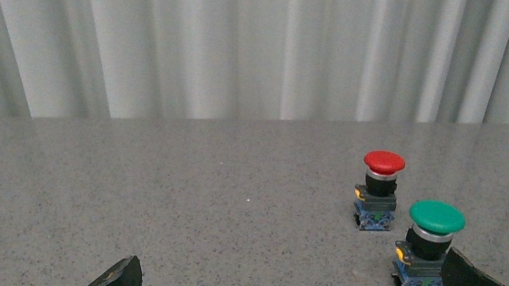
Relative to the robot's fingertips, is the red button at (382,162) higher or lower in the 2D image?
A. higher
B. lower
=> A.
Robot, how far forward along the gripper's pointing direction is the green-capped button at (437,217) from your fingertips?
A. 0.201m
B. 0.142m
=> B.
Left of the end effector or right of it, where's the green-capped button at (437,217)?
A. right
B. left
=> A.
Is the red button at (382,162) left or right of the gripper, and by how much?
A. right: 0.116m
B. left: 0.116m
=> A.
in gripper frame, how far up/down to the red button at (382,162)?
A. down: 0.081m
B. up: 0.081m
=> A.
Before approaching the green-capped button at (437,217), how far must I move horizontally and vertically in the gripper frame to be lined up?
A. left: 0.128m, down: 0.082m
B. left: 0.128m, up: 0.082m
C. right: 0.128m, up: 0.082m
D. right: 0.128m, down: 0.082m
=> D.
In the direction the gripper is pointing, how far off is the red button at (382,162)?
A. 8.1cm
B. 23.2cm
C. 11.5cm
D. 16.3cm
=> B.
